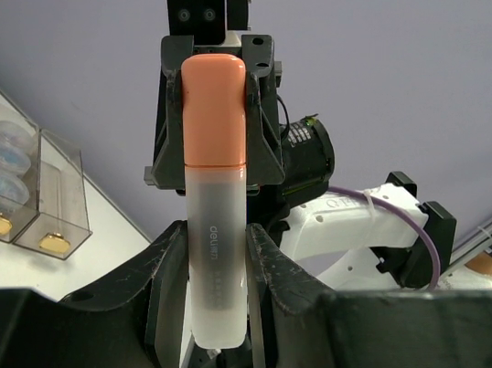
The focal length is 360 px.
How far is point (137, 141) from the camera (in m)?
0.76
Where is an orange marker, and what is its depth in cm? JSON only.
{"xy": [213, 77], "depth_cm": 12.4}
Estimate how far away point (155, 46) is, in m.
0.71
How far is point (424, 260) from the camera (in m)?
0.40
